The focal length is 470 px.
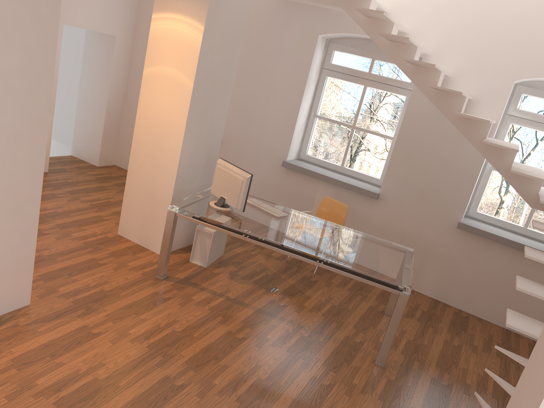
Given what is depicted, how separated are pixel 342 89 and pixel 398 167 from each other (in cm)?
276

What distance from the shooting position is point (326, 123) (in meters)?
8.13

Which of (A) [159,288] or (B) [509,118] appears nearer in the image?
(A) [159,288]

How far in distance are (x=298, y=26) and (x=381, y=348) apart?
4.00 m

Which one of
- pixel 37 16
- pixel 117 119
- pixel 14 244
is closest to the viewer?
pixel 37 16

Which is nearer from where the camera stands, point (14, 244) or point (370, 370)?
point (14, 244)

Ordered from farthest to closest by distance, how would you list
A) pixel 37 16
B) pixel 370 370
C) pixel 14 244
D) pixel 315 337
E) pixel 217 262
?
pixel 217 262 > pixel 315 337 > pixel 370 370 > pixel 14 244 > pixel 37 16

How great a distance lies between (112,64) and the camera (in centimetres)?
695

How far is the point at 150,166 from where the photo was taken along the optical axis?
486 centimetres

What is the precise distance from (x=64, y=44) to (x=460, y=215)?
671 cm

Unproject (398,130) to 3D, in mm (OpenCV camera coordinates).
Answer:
(1577, -916, 5864)

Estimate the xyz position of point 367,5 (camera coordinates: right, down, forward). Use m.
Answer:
(0.98, -2.04, 4.84)

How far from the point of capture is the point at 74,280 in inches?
162

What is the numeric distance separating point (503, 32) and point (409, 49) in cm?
108

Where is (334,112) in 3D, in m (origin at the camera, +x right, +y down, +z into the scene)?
(1.07, -1.55, 8.04)

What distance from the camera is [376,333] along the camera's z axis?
177 inches

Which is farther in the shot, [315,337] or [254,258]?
[254,258]

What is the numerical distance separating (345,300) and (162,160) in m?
2.41

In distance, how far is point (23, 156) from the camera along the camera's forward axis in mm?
3149

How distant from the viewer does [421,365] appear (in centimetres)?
417

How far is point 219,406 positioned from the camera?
10.2 feet

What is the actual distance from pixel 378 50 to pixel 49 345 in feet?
15.8

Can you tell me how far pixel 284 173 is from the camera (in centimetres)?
631
